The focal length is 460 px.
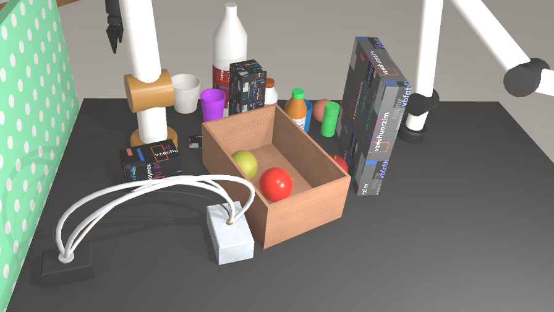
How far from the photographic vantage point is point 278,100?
1377 mm

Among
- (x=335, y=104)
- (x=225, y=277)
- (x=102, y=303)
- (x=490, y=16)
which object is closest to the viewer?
(x=102, y=303)

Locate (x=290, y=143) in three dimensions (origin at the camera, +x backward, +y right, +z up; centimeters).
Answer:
(-112.1, 3.2, 3.1)

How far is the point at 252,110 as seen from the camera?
110.9 centimetres

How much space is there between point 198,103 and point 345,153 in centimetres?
45.9

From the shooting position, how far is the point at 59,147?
114.2 cm

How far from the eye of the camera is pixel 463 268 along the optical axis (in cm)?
94.3

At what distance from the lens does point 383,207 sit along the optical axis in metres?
1.063

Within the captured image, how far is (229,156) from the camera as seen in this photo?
96.7 cm

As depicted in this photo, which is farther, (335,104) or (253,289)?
(335,104)

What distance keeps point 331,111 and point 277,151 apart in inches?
6.89

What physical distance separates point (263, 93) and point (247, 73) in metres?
0.076

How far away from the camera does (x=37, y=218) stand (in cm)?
99.2

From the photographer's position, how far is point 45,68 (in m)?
1.051

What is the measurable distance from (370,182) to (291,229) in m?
0.235

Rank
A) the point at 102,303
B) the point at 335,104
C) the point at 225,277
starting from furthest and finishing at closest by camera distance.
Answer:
the point at 335,104, the point at 225,277, the point at 102,303

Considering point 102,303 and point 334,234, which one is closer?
point 102,303

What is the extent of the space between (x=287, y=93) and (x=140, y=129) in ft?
6.288

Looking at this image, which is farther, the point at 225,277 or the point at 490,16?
the point at 490,16

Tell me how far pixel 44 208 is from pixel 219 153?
385 millimetres

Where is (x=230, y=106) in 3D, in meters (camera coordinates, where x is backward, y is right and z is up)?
(-1.187, -0.120, 0.128)

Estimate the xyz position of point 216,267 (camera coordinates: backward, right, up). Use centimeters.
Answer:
(-89.3, -11.8, -21.5)

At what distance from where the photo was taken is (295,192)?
1.070m
